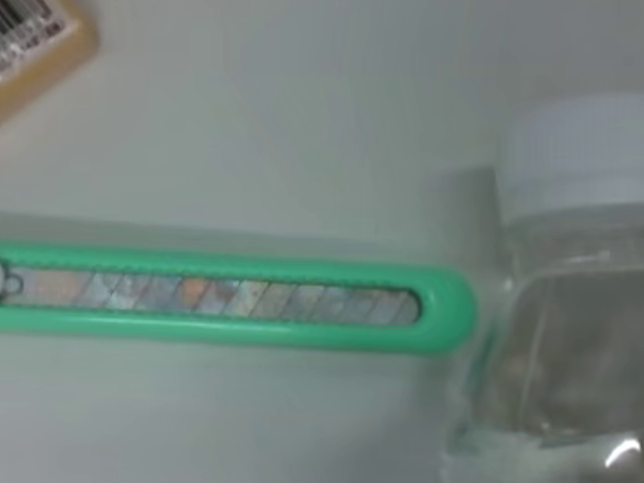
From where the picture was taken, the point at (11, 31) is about 0.186 m away.
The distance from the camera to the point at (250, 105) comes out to 0.198 m.
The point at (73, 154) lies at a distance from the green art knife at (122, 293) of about 0.028 m.
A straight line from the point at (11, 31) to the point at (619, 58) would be 0.109 m long.
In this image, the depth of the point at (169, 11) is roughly 0.200 m.
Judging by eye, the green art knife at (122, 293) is 0.183 m from the camera.
